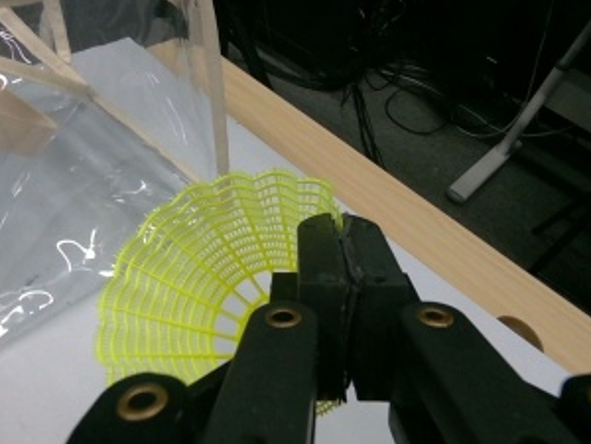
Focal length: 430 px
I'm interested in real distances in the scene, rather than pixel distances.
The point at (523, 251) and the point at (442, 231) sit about 105.6 cm from each other.
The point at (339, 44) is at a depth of 160.6 cm.
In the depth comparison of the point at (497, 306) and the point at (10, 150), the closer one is the point at (10, 150).
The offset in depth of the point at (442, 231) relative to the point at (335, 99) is -125.2 cm.
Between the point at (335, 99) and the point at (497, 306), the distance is 141.7 cm.
